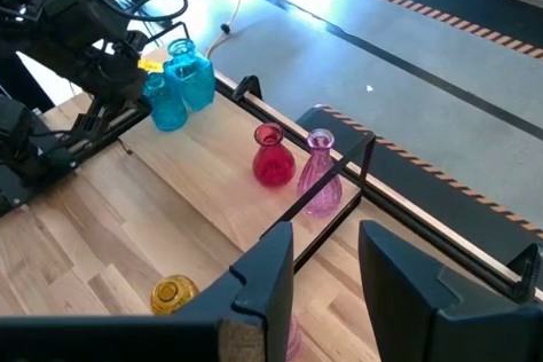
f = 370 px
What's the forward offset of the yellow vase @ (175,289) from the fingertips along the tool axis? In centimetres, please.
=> 28.6 cm.
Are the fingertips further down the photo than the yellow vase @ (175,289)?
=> No.
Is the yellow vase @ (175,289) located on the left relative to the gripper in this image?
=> Yes.
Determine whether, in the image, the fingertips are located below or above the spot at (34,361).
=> Above.
